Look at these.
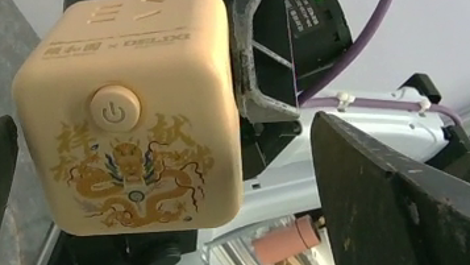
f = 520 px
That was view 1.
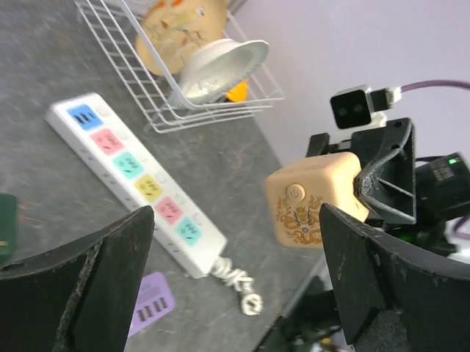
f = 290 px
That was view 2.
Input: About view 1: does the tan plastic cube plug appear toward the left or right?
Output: left
